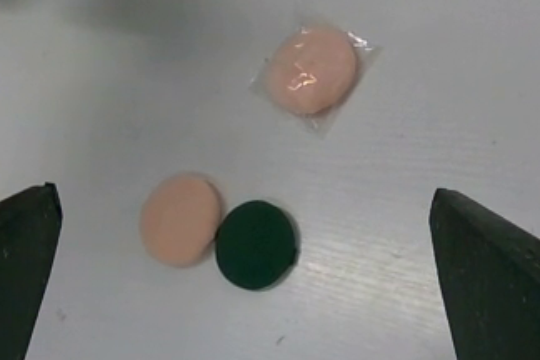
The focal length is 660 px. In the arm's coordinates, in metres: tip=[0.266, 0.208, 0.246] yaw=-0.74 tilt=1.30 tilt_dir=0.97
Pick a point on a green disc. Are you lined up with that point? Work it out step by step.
Green disc: at (257, 250)
Going straight down, the gripper lands at: (456, 312)
Offset right in the picture ≈ -0.109 m
Offset up in the picture ≈ 0.038 m
Picture right, in the arm's axes = (cos(yaw), sin(yaw)) = (cos(-0.74), sin(-0.74)) = (0.738, -0.674)
Picture up, in the arm's axes = (-sin(yaw), cos(yaw)) = (0.674, 0.738)
Move = offset right · picture right + offset up · picture up = -0.109 · (0.738, -0.674) + 0.038 · (0.674, 0.738) = (-0.055, 0.102) m
Goal = tip + move = (0.266, 0.208) + (-0.055, 0.102) = (0.211, 0.310) m
Length of the move = √((-0.055)² + 0.102²) = 0.116 m
Lined up (within 0.02 m)? 0.116 ≥ 0.02, so no
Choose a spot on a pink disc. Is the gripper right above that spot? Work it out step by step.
Pink disc: at (312, 69)
Going straight down, the gripper lands at: (456, 312)
Offset right in the picture ≈ -0.070 m
Offset up in the picture ≈ 0.148 m
Picture right, in the arm's axes = (cos(yaw), sin(yaw)) = (cos(-0.74), sin(-0.74)) = (0.738, -0.674)
Picture up, in the arm's axes = (-sin(yaw), cos(yaw)) = (0.674, 0.738)
Move = offset right · picture right + offset up · picture up = -0.070 · (0.738, -0.674) + 0.148 · (0.674, 0.738) = (0.048, 0.156) m
Goal = tip + move = (0.266, 0.208) + (0.048, 0.156) = (0.314, 0.364) m
Length of the move = √(0.048² + 0.156²) = 0.163 m
Lined up (within 0.02 m)? 0.163 ≥ 0.02, so no
